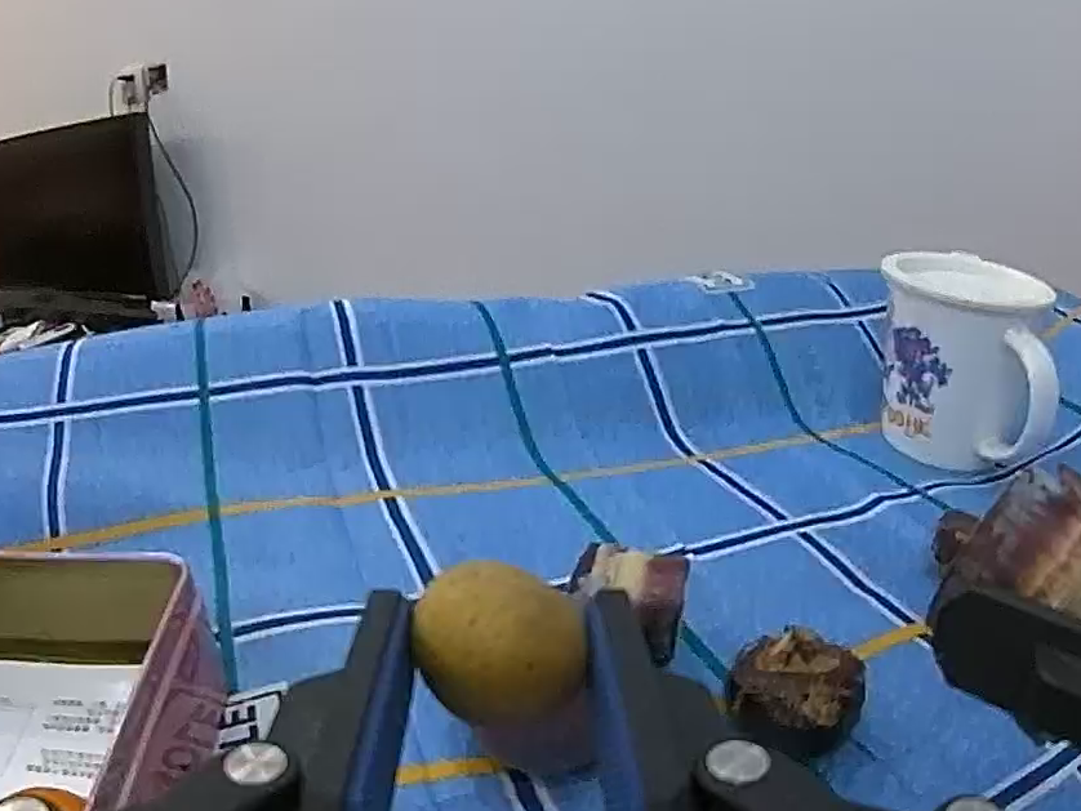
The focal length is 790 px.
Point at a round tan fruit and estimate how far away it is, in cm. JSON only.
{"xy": [494, 636], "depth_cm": 10.6}
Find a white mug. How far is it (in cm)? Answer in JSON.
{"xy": [968, 362], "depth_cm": 33.4}
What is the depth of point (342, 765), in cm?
7.9
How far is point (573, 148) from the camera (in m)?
1.328
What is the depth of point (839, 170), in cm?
116.2
